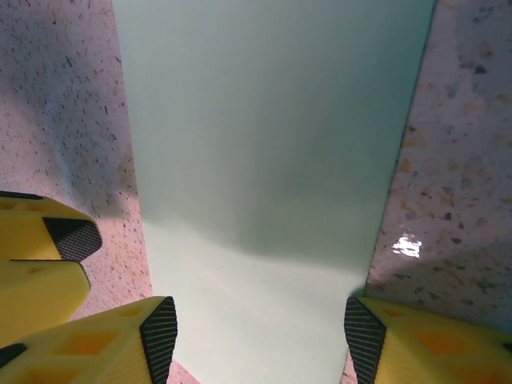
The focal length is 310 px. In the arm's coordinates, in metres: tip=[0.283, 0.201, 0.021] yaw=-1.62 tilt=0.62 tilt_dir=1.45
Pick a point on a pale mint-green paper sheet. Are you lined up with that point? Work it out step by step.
Pale mint-green paper sheet: at (269, 104)
Going straight down, the gripper lands at: (288, 283)
Gap right in the picture ≈ -0.008 m
Gap up in the picture ≈ 0.057 m
Picture right, in the arm's axes = (cos(yaw), sin(yaw)) = (cos(-1.62), sin(-1.62)) = (-0.049, -0.999)
Picture up, in the arm's axes = (-sin(yaw), cos(yaw)) = (0.999, -0.049)
Move = gap right · picture right + gap up · picture up = -0.008 · (-0.049, -0.999) + 0.057 · (0.999, -0.049) = (0.057, 0.005) m
Goal = tip + move = (0.283, 0.201) + (0.057, 0.005) = (0.340, 0.206) m
Distance to move = √(0.057² + 0.005²) = 0.057 m
Lined up (within 0.02 m)? 0.057 ≥ 0.02, so no
